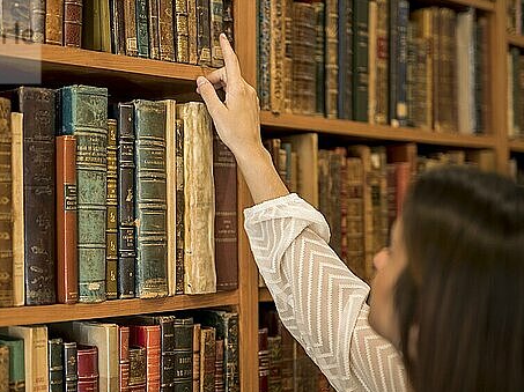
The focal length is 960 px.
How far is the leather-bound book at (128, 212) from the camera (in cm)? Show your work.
Edge pixels: (127, 102), (127, 297)
Physical span ≈ 29.5 cm
Apparent span = 297 - 102 = 195 px
Depth = focal length * physical span / apparent span = 960 * 29.5 / 195 = 145.2 cm
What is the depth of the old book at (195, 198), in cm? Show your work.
Edge pixels: (195, 102), (201, 294)
Physical span ≈ 30.5 cm
Apparent span = sqrt((201 - 195)^2 + (294 - 102)^2) = 192 px
Depth = focal length * physical span / apparent span = 960 * 30.5 / 192 = 152.5 cm
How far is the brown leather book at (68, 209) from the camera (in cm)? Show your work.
Edge pixels: (65, 135), (67, 303)
Physical span ≈ 24.1 cm
Apparent span = sqrt((67 - 65)^2 + (303 - 135)^2) = 168 px
Depth = focal length * physical span / apparent span = 960 * 24.1 / 168 = 137.7 cm
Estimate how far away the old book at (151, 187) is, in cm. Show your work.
Edge pixels: (150, 101), (151, 298)
Physical span ≈ 30.1 cm
Apparent span = sqrt((151 - 150)^2 + (298 - 101)^2) = 197 px
Depth = focal length * physical span / apparent span = 960 * 30.1 / 197 = 146.7 cm
